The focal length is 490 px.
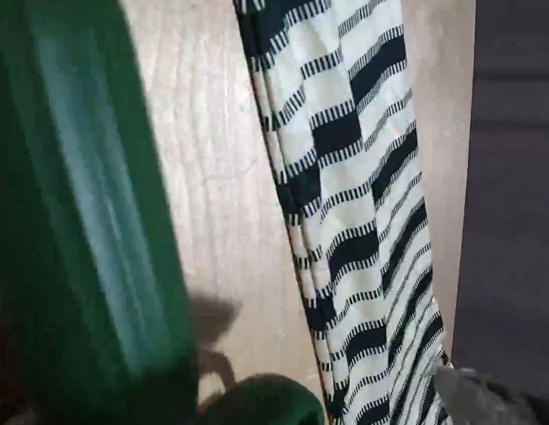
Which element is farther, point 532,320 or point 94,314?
point 532,320

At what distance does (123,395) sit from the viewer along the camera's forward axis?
79mm

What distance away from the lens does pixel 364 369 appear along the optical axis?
0.821 ft

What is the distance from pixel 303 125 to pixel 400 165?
11.8 cm

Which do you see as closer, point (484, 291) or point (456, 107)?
point (456, 107)

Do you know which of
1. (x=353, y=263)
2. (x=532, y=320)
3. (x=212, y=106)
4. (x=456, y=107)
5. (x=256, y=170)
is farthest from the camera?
(x=532, y=320)

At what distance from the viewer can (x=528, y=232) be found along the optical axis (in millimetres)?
935

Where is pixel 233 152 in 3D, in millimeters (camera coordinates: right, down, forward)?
(-12, -19, 150)

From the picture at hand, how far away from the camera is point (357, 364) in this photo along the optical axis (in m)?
0.248

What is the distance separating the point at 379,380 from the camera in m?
0.256

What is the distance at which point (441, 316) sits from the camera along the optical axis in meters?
0.369

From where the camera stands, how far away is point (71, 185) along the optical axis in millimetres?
69

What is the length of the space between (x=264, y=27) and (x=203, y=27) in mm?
22

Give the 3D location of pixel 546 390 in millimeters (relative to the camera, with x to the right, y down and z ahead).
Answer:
(577, 373, 963)

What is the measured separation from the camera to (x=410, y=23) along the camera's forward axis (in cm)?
26.6

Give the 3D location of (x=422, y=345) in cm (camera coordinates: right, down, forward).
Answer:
(11.2, 9.9, 35.8)

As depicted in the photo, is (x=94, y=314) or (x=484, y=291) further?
(x=484, y=291)

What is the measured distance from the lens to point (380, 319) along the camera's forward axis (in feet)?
0.782

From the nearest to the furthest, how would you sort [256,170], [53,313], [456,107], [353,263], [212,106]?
[53,313]
[212,106]
[256,170]
[353,263]
[456,107]

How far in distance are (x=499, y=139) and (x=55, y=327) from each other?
39.13 inches

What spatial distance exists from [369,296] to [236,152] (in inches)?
4.52

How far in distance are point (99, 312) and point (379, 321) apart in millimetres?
186

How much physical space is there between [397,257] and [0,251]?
0.243 metres
